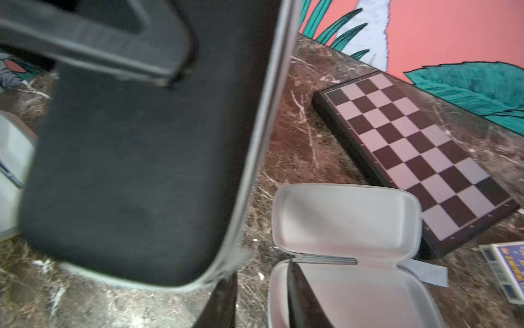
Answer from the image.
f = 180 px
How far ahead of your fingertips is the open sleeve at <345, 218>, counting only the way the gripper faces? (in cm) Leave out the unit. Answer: 11.7
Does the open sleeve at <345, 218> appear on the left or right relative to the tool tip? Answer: right
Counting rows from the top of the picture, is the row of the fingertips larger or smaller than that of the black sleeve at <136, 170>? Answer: larger
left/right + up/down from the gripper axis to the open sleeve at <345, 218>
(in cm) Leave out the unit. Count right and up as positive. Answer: [10.6, -6.6]
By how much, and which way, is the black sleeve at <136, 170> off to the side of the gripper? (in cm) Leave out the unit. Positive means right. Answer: -3.7
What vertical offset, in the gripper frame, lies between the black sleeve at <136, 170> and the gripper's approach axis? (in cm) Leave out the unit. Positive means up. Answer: 6.3
